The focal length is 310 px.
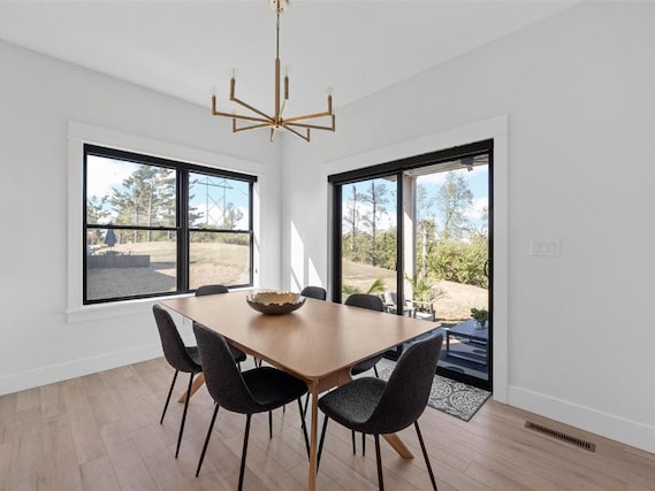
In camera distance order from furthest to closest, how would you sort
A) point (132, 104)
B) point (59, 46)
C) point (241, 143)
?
point (241, 143)
point (132, 104)
point (59, 46)

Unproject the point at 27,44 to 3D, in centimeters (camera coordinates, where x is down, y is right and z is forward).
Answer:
(-172, -256, 264)

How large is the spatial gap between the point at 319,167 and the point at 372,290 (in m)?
1.74

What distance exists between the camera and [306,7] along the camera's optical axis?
216cm

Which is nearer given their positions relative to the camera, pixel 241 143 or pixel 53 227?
pixel 53 227

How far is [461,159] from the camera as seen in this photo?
2.84 meters

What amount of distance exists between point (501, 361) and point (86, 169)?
4196mm

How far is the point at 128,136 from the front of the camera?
3.19 metres

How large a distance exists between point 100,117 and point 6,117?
2.20 feet

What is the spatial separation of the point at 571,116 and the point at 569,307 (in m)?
1.35

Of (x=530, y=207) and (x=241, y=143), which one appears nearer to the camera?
(x=530, y=207)

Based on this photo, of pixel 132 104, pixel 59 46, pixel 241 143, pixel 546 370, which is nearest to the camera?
pixel 546 370

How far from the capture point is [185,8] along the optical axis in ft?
7.24

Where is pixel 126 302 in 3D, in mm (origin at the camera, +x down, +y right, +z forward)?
(604, -2106, 3222)

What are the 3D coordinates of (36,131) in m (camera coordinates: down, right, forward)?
(-1.00, -2.57, 2.72)

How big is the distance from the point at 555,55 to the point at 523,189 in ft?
3.17

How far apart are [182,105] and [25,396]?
3172 mm

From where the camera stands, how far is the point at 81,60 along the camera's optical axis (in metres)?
2.85

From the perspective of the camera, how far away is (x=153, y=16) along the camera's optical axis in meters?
2.30

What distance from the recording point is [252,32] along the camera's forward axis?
243cm

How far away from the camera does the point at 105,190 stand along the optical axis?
3197 millimetres

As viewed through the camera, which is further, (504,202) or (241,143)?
(241,143)

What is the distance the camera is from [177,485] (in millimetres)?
1596
